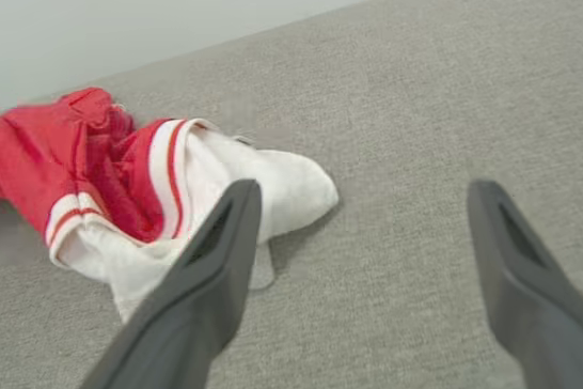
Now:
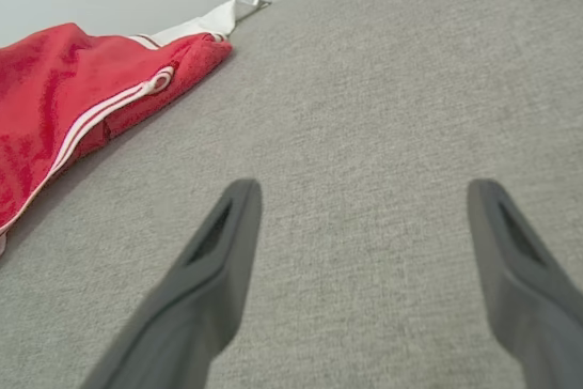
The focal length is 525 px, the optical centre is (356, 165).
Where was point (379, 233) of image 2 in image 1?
hidden
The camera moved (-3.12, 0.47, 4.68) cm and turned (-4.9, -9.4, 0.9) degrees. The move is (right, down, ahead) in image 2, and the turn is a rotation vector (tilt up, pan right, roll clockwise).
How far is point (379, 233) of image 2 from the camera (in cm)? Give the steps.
Match in image 1: hidden, so can't triangulate
Depth by eye ~ 20.3 cm
